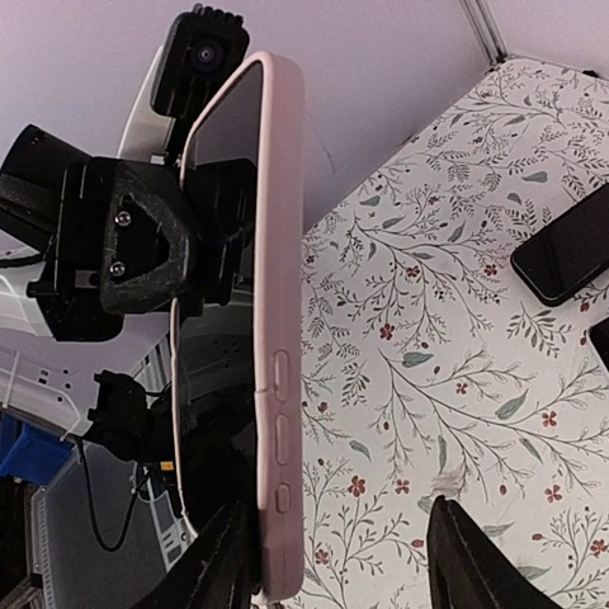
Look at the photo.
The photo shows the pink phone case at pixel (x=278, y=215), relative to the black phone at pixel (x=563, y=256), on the left.
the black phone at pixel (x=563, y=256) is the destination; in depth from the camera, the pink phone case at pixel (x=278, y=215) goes farther
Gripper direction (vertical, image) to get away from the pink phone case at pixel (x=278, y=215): down.
